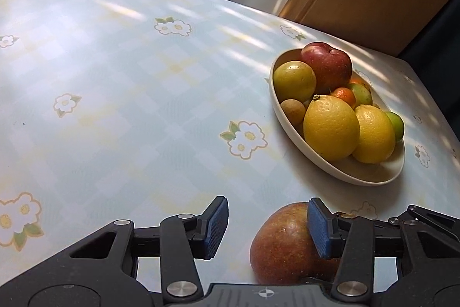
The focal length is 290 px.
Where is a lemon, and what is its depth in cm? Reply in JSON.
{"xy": [331, 127], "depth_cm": 25.8}
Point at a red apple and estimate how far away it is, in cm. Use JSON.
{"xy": [331, 64], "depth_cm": 30.9}
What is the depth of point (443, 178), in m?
0.42
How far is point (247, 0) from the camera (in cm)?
74.3
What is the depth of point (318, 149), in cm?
26.8
